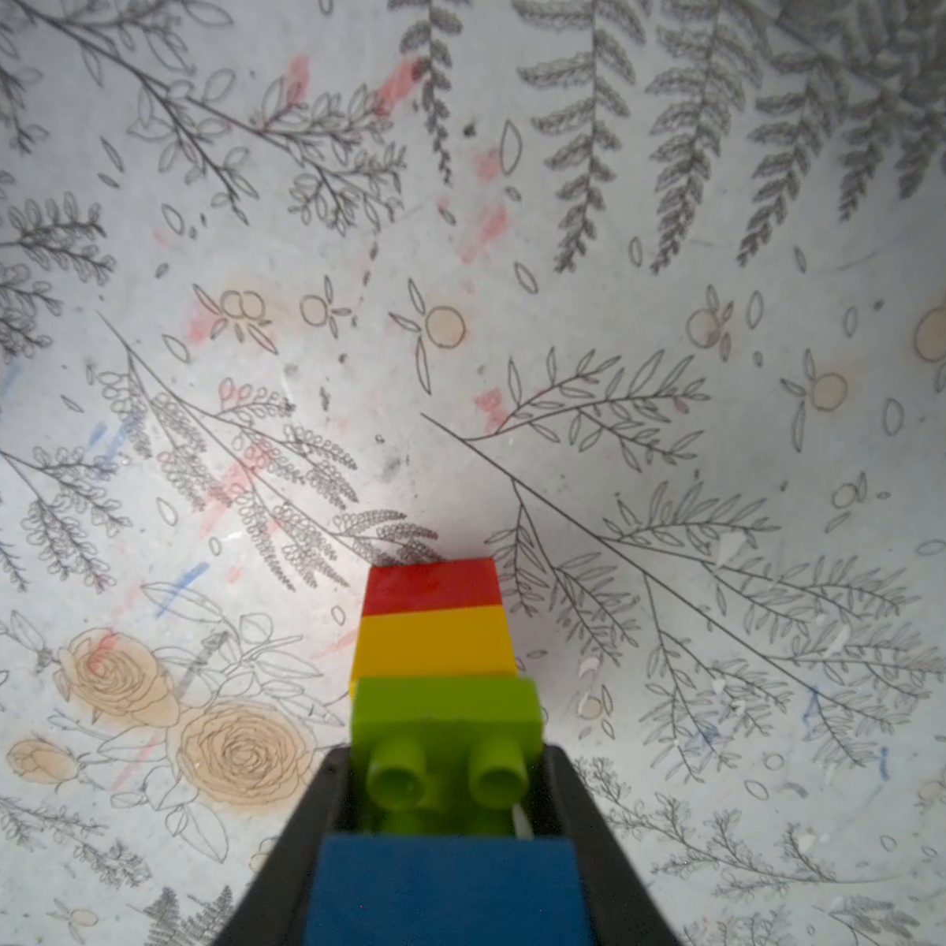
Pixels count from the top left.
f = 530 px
Q: How far must the jaws travel forward to reach the level of the yellow brick at (433, 647) (centimetres)?
A: 1.7 centimetres
Q: Need the left-right offset of the yellow brick at (433, 647) wrt the fingertips. In centimetres, please.
A: left: 0.3 centimetres
Q: For the fingers to point straight at the lime-green brick at (445, 708), how much horizontal and vertical travel is needed (centimetres)?
A: left: 0.0 centimetres; up: 1.6 centimetres
Q: Determine if the end effector, advanced 7.6 centimetres along its pointing direction, would still be short of the red brick at (429, 586). Answer yes or no.
A: no
Q: Quick sanity check: is the blue brick at (445, 885) closer than 5.9 centimetres to the end effector tips? Answer yes or no.
A: yes
Q: What is the lateral distance, with direction, from the gripper tips to the red brick at (429, 586) (centimetres)?
A: left: 0.4 centimetres
Q: Which way, up or down in its own camera frame, should the end effector shift to point directly at the red brick at (429, 586)?
A: up
